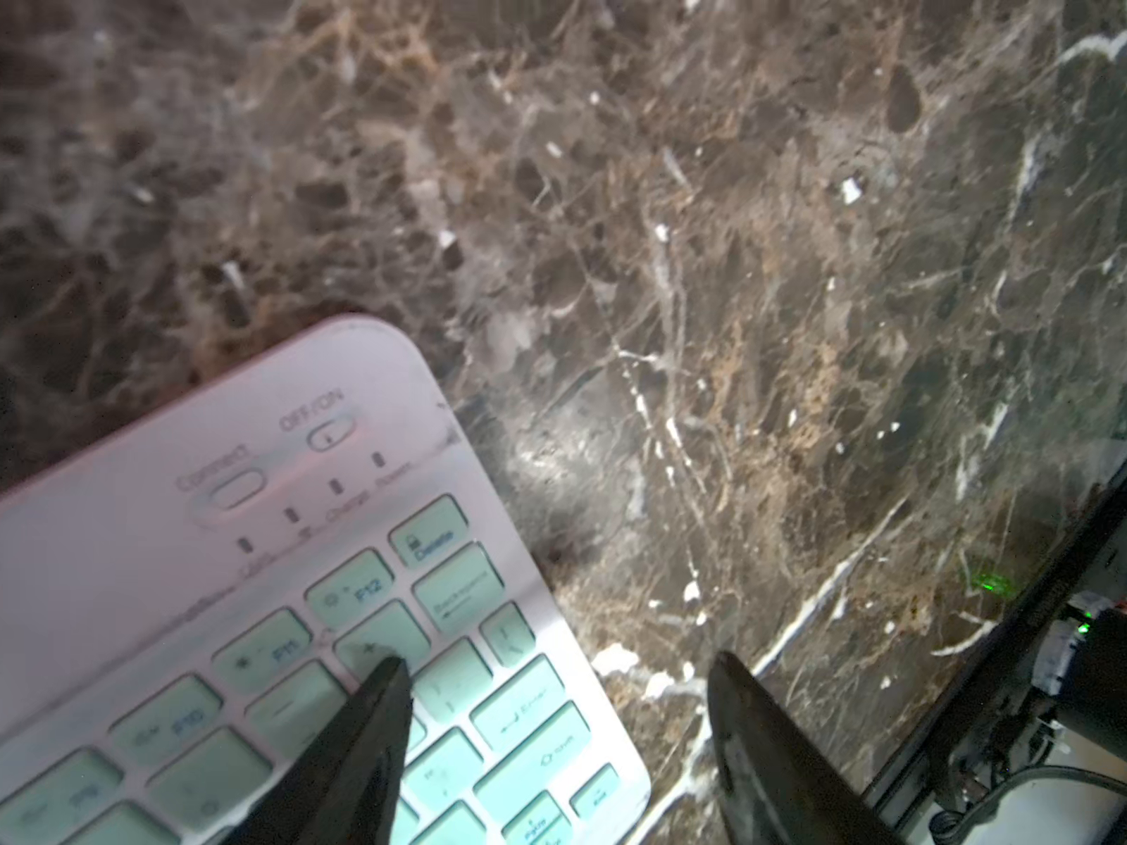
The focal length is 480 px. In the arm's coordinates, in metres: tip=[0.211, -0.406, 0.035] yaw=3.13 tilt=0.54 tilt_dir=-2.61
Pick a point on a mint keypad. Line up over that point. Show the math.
Mint keypad: pixel (109, 585)
Going straight down, the gripper lands at: (525, 633)
Offset right in the image ~ -0.069 m
Offset up in the image ~ 0.027 m
Image right, in the arm's axes = (cos(yaw), sin(yaw)) = (cos(3.13), sin(3.13)) = (-1.000, 0.012)
Image up, in the arm's axes = (-sin(yaw), cos(yaw)) = (-0.012, -1.000)
Move = offset right * image right + offset up * image up = -0.069 * (-1.000, 0.012) + 0.027 * (-0.012, -1.000) = (0.069, -0.028) m
Goal = tip + move = (0.211, -0.406) + (0.069, -0.028) = (0.280, -0.434) m
Length of the move = sqrt(0.069**2 + (-0.028)**2) = 0.074 m
Lined up before moving (within 0.02 m)? 0.074 >= 0.02, so no
